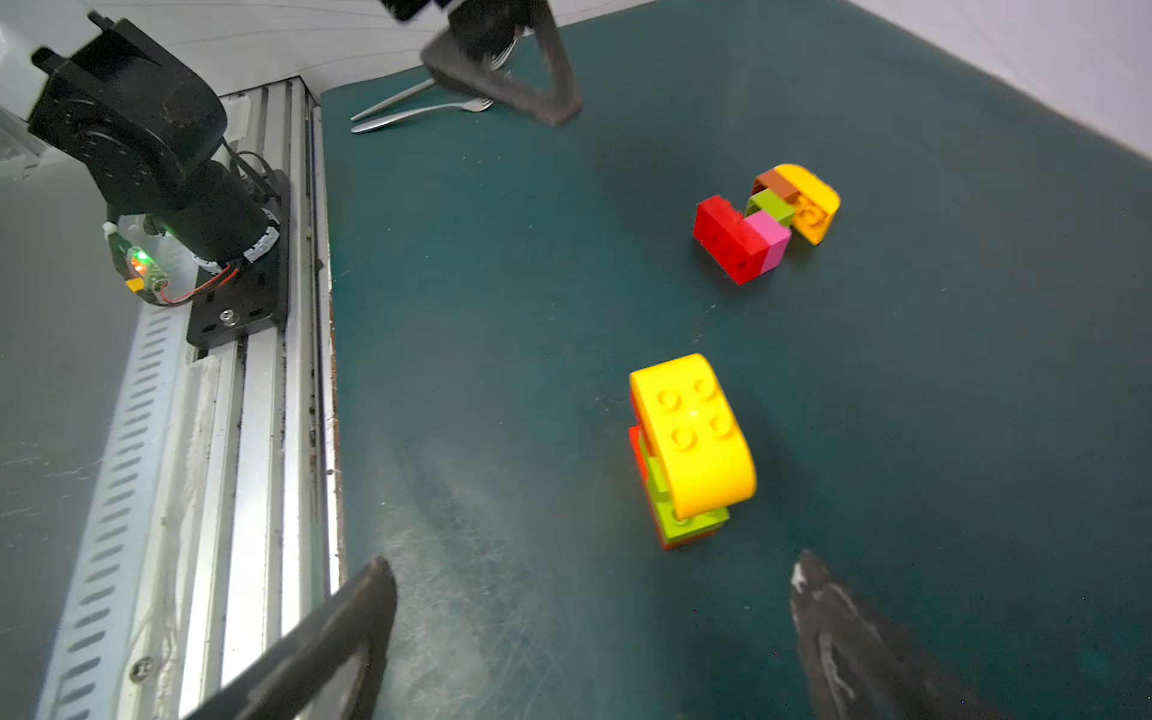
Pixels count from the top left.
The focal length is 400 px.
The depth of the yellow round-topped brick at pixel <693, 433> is 7 inches.
